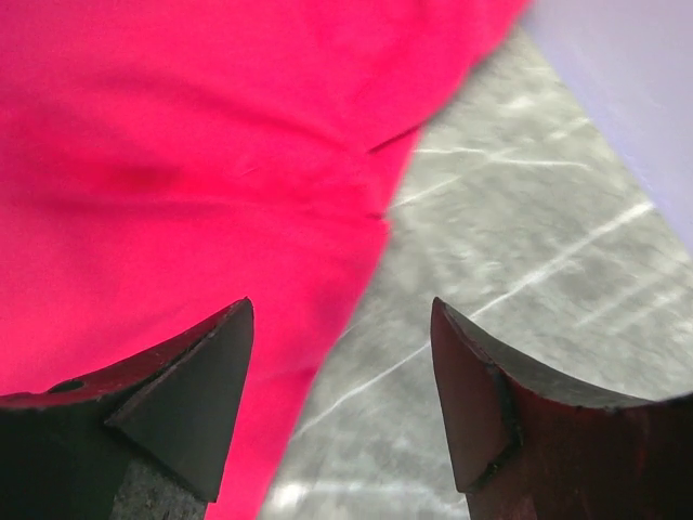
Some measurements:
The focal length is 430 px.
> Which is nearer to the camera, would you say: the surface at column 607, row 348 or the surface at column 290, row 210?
The surface at column 290, row 210
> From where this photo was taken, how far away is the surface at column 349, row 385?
About 9.1 inches
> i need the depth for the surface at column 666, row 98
About 8.3 inches
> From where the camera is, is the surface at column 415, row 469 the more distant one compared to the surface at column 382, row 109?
Yes
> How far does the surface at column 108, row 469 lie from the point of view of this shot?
About 2.5 inches
